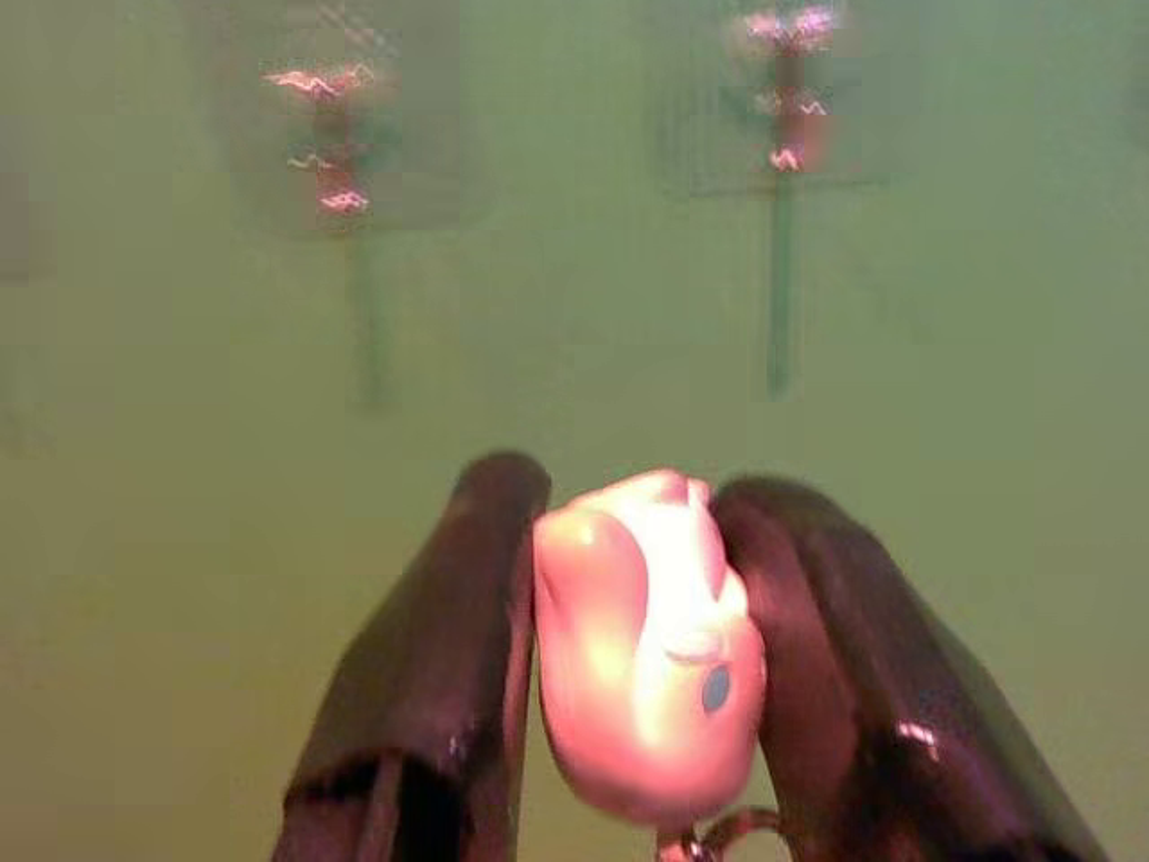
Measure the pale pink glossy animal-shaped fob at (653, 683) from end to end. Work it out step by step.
Actual span: about 3.7 cm
Edge pixels: (640, 476), (662, 827)
Span in pixels = sqrt((662 - 640)^2 + (827 - 476)^2) = 352 px
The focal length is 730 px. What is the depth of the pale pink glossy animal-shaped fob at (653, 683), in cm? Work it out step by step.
Depth = focal length * actual span / span in pixels = 730 * 3.7 / 352 = 7.7 cm
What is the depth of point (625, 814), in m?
0.073
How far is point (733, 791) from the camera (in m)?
0.072
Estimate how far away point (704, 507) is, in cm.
8.6
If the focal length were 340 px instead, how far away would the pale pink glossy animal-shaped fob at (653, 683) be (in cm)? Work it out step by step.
Depth = focal length * actual span / span in pixels = 340 * 3.7 / 352 = 3.6 cm
